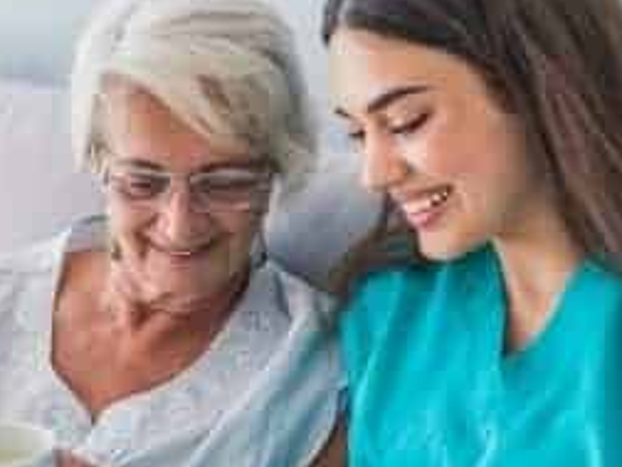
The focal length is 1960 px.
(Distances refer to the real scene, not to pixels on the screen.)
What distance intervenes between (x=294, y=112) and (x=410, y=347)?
0.22 metres

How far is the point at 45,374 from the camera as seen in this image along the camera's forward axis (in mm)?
1719

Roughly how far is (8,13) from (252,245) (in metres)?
0.84

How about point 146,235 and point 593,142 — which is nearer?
point 593,142

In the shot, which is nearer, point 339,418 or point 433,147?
point 433,147

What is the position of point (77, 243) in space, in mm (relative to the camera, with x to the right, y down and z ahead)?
(-215, 9, 1808)

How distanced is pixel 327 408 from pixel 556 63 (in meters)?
0.42

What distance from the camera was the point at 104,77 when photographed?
1628 mm

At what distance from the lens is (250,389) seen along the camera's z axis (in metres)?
1.67

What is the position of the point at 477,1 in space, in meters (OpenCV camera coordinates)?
(0.12, -0.16, 1.40)

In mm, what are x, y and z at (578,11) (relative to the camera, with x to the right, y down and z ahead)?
(186, -156, 1403)

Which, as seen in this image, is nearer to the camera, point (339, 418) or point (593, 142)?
point (593, 142)

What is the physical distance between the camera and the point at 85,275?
5.85 feet

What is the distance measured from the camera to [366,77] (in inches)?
56.3

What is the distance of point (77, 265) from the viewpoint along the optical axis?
1.80 metres

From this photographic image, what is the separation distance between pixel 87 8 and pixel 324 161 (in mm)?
626

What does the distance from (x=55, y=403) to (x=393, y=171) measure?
0.43 m

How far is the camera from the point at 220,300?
5.67 ft

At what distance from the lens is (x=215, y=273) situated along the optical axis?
5.47ft

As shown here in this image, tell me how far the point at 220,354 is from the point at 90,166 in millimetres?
199

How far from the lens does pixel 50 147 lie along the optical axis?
6.46 feet
